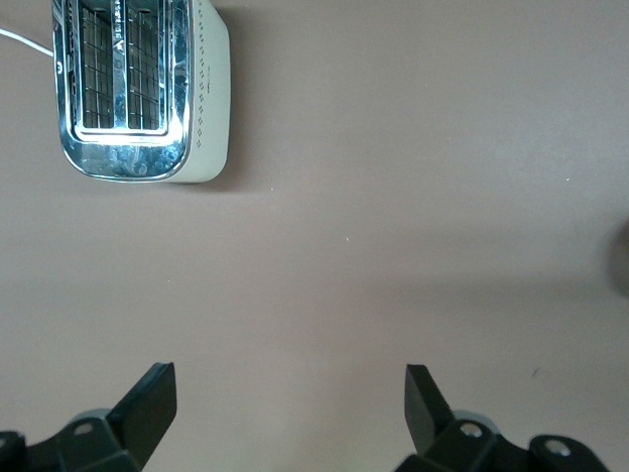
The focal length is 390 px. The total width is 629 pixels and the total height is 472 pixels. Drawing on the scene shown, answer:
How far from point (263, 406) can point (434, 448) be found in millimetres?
610

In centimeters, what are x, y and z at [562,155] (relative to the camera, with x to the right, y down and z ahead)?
(36.8, -11.9, 57.5)

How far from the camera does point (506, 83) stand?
567 mm

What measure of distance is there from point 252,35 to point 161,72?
0.684 ft

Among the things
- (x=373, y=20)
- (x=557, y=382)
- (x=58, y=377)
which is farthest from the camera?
(x=58, y=377)

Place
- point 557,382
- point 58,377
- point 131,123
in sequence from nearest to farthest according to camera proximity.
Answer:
point 131,123 → point 557,382 → point 58,377

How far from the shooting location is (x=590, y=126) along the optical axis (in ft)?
1.862

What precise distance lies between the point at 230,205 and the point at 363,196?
20.7 centimetres

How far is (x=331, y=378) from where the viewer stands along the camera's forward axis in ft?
2.090

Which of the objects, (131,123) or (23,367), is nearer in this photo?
(131,123)

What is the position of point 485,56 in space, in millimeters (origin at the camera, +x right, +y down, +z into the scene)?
(248, -259, 565)

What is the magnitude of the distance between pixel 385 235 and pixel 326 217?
0.314 ft

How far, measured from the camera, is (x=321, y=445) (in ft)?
2.141

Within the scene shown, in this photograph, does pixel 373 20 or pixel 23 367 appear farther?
pixel 23 367

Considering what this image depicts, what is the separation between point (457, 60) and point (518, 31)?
0.306 feet

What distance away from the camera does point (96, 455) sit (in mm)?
92

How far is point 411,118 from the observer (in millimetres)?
580

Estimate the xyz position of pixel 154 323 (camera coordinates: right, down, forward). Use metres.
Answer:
(-0.264, 0.144, 0.642)

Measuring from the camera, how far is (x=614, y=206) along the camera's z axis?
0.579 meters

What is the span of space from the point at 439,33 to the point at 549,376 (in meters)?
0.555

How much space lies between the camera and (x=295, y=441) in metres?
0.654

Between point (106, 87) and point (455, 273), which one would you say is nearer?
point (106, 87)

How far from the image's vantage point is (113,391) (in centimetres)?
66.1
